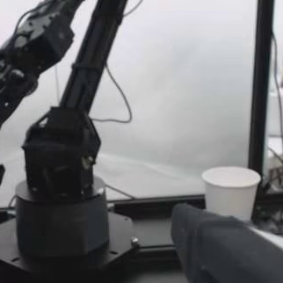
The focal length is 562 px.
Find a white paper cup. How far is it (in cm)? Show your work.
Pixel: (231, 189)
Opposite edges: (204, 184), (254, 196)
Span in the image = √((254 − 204)² + (196 − 184)²) = 51 px
Real span ≈ 6.7 cm
Depth = focal length × real span / span in the image = 562 × 6.7 / 51 = 73.8 cm
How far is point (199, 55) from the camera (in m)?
0.875
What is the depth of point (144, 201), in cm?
84.2
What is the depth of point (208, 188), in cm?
75.8
